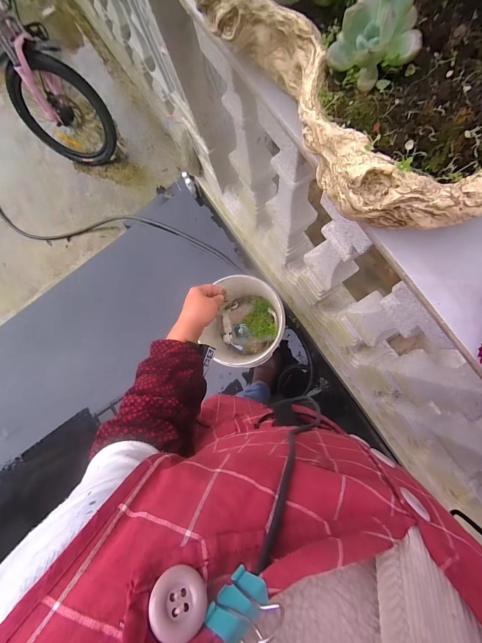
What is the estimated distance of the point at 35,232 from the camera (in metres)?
1.622

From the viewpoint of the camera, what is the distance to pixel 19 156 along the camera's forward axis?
1.643m

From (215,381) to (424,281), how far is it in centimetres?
114.3

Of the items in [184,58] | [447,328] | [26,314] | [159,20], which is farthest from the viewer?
[26,314]

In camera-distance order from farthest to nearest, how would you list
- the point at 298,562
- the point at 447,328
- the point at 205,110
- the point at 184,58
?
the point at 205,110, the point at 184,58, the point at 447,328, the point at 298,562

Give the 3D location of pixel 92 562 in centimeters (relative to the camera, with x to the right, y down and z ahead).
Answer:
(-6.6, 10.6, 12.5)

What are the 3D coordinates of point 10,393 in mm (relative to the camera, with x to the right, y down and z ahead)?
(-1250, 391, 1535)

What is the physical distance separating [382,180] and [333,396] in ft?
3.824

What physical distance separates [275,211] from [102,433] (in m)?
0.724

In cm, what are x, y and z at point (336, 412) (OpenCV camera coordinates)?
(42.4, 40.3, 125.5)

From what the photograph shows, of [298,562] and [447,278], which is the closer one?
[298,562]

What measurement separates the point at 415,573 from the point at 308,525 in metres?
0.065

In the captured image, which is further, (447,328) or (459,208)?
(447,328)

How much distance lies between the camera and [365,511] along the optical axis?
18.1cm

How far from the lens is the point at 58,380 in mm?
1655

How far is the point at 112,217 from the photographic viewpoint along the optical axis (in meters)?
1.585

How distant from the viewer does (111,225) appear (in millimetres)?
1581

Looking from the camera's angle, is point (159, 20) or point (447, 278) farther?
point (159, 20)

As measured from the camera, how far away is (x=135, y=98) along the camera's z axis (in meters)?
1.606

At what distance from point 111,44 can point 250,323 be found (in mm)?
1741

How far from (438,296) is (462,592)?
0.243m

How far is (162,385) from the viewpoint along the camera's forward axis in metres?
0.398

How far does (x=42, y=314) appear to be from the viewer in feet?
4.991
